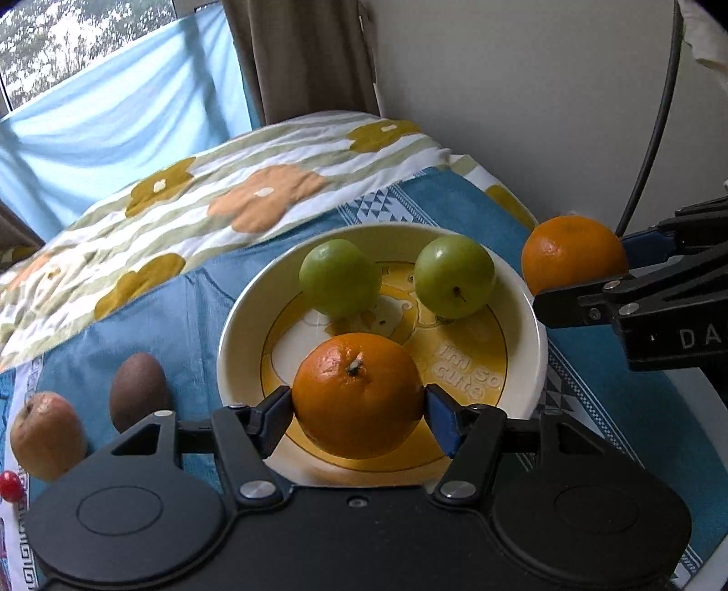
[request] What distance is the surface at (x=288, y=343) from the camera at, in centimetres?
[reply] 23 centimetres
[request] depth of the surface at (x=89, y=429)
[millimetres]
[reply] 202 millimetres
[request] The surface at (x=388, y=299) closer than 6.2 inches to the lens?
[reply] No
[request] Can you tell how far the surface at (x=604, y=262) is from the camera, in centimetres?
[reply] 12 centimetres
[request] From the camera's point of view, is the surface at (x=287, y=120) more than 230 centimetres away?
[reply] No
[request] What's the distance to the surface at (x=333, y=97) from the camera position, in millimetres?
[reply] 1192 millimetres
